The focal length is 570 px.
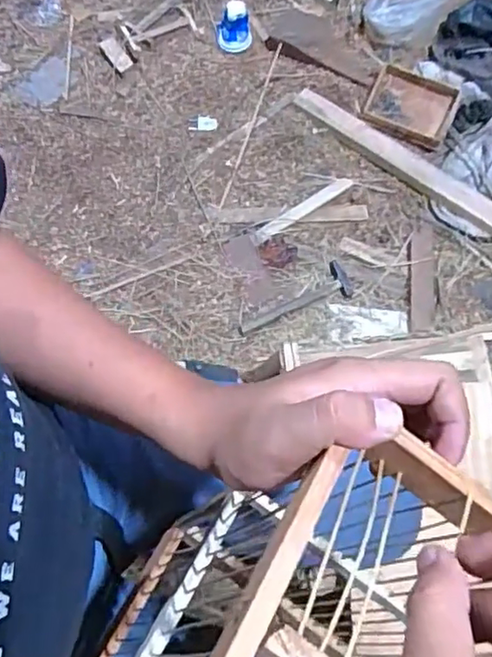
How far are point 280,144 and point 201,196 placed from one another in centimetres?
18.8

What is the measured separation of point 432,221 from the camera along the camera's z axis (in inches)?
42.60

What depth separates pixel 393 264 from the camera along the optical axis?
3.482 ft

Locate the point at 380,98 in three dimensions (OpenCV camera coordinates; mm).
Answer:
(258, -449, 1105)

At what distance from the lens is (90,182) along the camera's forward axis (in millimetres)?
1025

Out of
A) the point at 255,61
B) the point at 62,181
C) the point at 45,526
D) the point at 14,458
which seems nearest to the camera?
the point at 14,458

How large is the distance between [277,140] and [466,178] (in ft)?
1.17

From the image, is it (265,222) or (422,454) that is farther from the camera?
(265,222)

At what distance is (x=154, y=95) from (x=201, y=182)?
20.3 centimetres

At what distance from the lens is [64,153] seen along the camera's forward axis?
3.357ft

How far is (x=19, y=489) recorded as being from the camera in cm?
26.3

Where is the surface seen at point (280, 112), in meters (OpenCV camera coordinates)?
(0.067, -0.426, 1.108)

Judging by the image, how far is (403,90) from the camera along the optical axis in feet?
3.61

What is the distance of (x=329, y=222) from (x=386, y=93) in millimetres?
284

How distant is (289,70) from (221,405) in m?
0.99

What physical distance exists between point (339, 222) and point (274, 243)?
13.2cm

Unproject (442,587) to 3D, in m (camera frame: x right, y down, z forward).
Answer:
(0.071, 0.093, 0.228)

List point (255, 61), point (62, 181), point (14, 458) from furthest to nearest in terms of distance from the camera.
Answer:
point (255, 61) → point (62, 181) → point (14, 458)

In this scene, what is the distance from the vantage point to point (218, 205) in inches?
41.84

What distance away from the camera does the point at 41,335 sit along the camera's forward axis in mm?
363

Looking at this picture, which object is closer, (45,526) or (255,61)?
(45,526)

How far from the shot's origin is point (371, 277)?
1054 mm
